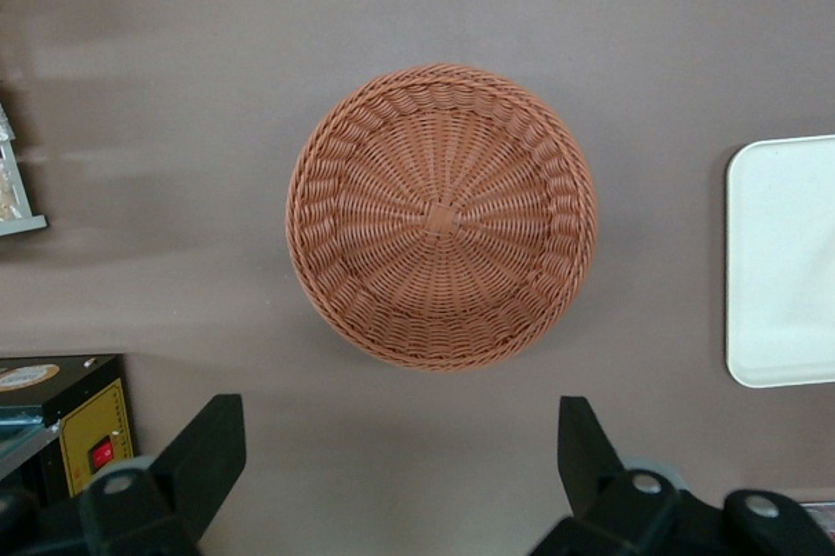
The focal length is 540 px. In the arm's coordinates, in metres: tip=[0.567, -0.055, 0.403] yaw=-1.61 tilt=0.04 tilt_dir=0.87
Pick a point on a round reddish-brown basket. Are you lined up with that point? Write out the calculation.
Round reddish-brown basket: at (443, 214)
Spot straight below the gripper: (442, 228)
Offset right in the picture ≈ 0.001 m
Offset up in the picture ≈ 0.015 m
Picture right, in the arm's axes = (cos(yaw), sin(yaw)) = (cos(-1.61), sin(-1.61)) = (-0.039, -0.999)
Picture up, in the arm's axes = (-sin(yaw), cos(yaw)) = (0.999, -0.039)
Move = offset right × picture right + offset up × picture up = 0.001 × (-0.039, -0.999) + 0.015 × (0.999, -0.039) = (0.015, -0.002) m
New position = tip + move = (0.567, -0.055) + (0.015, -0.002) = (0.582, -0.057) m
Length of the move = √(0.015² + (-0.002)²) = 0.015 m
Lined up (within 0.02 m)? 0.015 < 0.02, so yes
